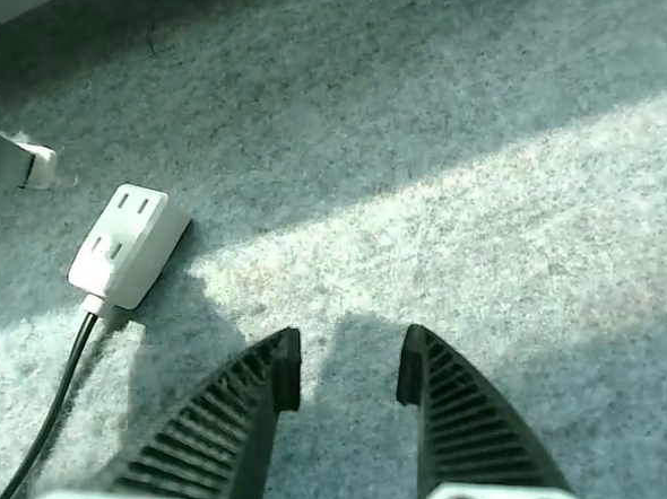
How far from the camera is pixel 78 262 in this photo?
21.4 centimetres

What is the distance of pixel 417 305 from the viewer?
0.180m

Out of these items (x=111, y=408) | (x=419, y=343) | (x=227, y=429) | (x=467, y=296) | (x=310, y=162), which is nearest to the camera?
(x=227, y=429)

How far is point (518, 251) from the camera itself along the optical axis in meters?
0.179

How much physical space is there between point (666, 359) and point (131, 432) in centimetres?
18.1

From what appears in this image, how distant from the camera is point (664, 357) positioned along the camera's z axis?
15.0 cm

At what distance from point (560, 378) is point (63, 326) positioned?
7.83 inches

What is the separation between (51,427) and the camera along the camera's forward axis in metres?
0.200

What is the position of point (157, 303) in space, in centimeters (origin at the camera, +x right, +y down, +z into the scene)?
(-7.4, 2.3, 21.5)

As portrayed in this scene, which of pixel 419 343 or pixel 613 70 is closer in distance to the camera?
pixel 419 343

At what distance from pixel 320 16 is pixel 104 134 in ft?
0.443

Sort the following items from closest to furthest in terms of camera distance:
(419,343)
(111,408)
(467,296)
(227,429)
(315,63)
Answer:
(227,429)
(419,343)
(467,296)
(111,408)
(315,63)

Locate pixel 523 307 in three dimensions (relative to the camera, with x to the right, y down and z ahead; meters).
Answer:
(0.063, 0.019, 0.169)

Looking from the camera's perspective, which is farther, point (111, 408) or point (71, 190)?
point (71, 190)

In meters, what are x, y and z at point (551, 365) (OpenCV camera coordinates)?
(0.068, 0.036, 0.158)

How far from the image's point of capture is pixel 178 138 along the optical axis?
26.4 centimetres

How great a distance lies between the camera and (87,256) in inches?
8.37

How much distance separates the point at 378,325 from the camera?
0.181 m

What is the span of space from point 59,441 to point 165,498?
15.3 cm

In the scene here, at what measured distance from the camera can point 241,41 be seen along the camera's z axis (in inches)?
11.35

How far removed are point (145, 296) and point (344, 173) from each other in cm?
10.0

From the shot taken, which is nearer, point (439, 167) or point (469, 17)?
point (439, 167)

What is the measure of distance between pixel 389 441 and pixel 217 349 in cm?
7.4
